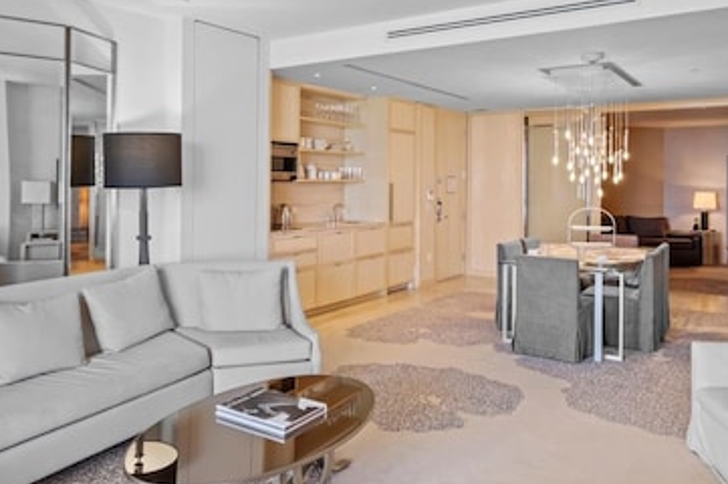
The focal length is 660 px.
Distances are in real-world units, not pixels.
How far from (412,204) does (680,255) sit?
5.25 metres

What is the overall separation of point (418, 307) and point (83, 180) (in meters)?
3.90

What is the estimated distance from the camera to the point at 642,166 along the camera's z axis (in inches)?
472

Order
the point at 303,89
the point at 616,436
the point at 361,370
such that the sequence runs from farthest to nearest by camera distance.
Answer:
the point at 303,89
the point at 361,370
the point at 616,436

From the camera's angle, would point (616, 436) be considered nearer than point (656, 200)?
Yes

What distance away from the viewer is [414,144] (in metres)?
8.24

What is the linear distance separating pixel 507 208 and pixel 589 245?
240cm

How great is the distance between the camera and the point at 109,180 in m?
4.20

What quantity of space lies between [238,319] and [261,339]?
0.30 metres

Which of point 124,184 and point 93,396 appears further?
point 124,184

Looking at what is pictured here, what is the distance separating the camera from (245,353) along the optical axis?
390cm

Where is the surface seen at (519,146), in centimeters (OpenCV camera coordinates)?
(218, -137, 927)

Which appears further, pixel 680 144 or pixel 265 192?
pixel 680 144

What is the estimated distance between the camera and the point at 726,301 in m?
7.97

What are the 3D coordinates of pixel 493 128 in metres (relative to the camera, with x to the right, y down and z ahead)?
(1.86, -1.67, 9.45)

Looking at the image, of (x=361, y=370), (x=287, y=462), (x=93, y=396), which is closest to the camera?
(x=287, y=462)

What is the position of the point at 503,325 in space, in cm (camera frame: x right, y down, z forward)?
(122, 72, 597)

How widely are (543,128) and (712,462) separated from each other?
6.54 metres

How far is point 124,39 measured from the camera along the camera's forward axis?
4668mm

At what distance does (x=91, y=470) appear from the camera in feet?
10.7

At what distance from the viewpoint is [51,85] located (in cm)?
421

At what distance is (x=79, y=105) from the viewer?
14.4 ft

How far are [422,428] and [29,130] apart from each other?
303cm
